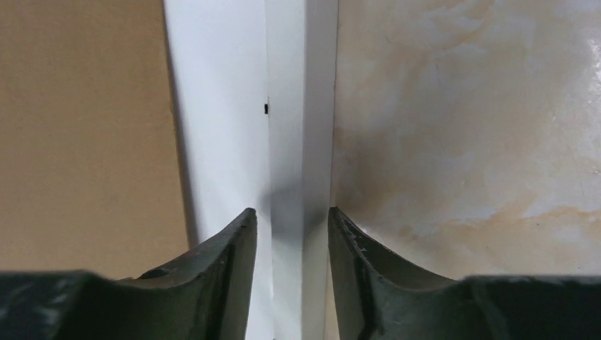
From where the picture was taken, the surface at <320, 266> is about 15.8 centimetres away.
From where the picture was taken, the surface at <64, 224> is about 16.6 centimetres away.
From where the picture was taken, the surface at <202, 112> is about 17.2 centimetres away.
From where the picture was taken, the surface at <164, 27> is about 16.6 centimetres away.
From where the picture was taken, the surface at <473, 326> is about 3.3 centimetres away.
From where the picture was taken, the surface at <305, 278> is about 15.4 centimetres away.
